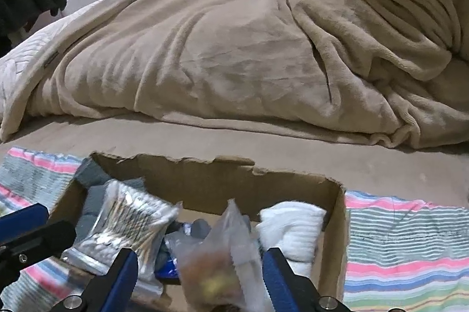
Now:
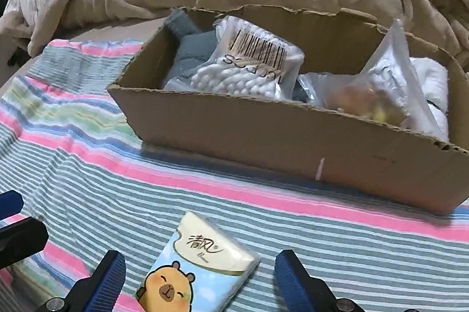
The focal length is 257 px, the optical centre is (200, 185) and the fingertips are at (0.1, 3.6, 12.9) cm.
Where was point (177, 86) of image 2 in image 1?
[70, 253]
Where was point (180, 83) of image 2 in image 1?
[74, 252]
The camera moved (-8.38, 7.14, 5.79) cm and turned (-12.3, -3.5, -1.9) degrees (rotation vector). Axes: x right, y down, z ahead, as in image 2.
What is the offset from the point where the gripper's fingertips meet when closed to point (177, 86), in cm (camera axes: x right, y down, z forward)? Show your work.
Match in image 1: (70, 253)
Lens distortion: too large to triangulate
Depth ~ 14.7 cm
Right of the camera ~ -1.4 cm
Down from the camera ~ -6.0 cm
From the fingertips = (right, down, depth) - fingertips = (-1.4, -6.0, 14.7) - (0.1, 3.6, 12.9) = (-1.5, -9.6, 1.8) cm
Between the fingers? no
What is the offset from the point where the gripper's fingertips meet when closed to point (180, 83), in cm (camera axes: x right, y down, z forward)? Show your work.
Match in image 1: (74, 252)
Lens distortion: too large to triangulate
Depth ~ 14.8 cm
Right of the camera ~ -1.2 cm
Down from the camera ~ -6.2 cm
From the fingertips = (right, down, depth) - fingertips = (-1.2, -6.2, 14.8) - (0.1, 3.6, 12.9) = (-1.3, -9.8, 1.9) cm
Between the fingers? no
